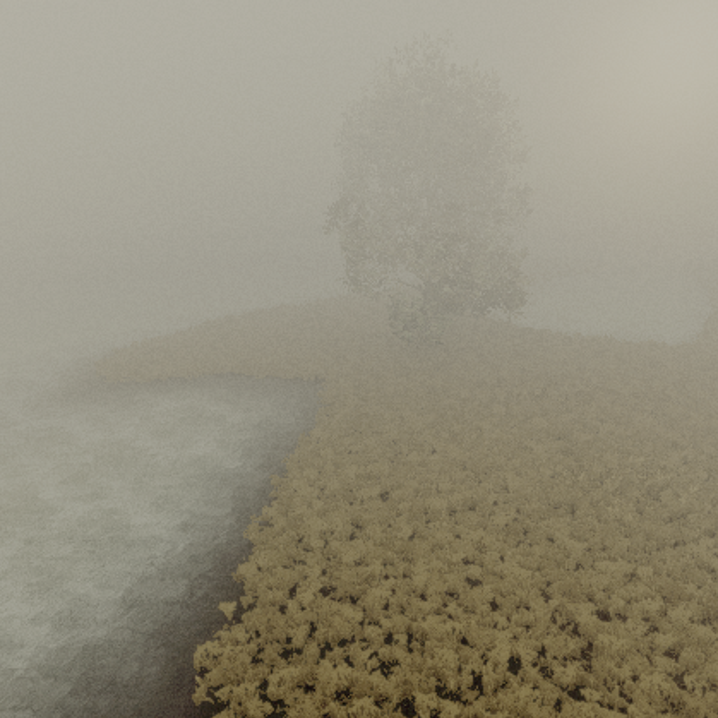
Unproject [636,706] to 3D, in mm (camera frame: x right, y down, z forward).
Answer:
(5896, 7431, 11186)

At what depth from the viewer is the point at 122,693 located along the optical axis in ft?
38.8

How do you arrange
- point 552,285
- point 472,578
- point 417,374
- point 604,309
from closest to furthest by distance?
point 472,578, point 417,374, point 604,309, point 552,285

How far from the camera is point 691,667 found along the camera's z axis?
40.1ft

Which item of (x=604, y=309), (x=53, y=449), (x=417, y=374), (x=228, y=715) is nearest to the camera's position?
(x=228, y=715)

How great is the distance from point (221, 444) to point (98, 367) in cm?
1690

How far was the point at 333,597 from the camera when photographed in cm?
1477

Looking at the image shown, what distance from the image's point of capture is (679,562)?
15.6 metres

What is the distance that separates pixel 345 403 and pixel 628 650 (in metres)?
18.3

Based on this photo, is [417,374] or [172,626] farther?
[417,374]

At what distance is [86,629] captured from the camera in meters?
13.9

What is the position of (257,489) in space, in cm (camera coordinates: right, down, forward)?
(-398, 517, 2090)

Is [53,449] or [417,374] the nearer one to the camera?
[53,449]

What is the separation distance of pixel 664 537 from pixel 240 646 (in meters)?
13.0

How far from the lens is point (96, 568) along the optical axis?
16.5 meters

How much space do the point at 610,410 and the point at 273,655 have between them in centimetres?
2007

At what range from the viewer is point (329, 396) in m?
29.7

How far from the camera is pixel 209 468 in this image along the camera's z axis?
2283cm

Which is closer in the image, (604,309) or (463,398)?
(463,398)
